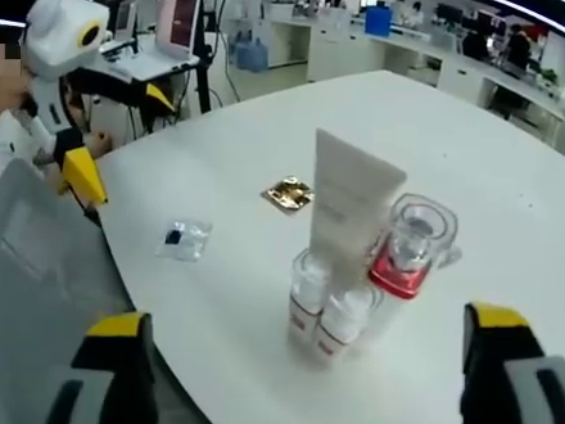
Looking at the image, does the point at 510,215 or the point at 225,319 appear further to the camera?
the point at 510,215

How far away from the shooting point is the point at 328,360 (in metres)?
0.210

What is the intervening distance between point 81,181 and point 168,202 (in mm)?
219

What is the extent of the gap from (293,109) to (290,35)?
11.089ft

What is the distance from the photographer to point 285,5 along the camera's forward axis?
287.9cm

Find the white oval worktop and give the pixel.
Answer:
(541, 271)

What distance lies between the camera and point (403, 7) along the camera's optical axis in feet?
11.962

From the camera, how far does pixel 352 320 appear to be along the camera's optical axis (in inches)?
6.01

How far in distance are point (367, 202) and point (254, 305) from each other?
7.07 inches

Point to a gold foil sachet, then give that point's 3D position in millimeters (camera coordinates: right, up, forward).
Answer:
(288, 194), at (8, 25, 396)

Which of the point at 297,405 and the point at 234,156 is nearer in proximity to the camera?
the point at 297,405

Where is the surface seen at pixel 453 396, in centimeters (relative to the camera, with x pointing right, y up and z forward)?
(16.0, -18.7, 17.8)

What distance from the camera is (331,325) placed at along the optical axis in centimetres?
16.2

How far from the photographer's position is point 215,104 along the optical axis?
2066 millimetres

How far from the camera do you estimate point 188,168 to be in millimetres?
444

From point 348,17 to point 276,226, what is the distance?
311.1cm

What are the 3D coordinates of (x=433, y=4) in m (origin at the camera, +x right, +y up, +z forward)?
(2.707, 3.800, 3.263)

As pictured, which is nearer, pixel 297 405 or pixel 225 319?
pixel 297 405

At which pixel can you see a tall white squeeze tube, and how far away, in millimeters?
[351, 194], 150 millimeters

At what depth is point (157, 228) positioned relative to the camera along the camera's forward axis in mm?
345

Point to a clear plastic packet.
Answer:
(184, 237)
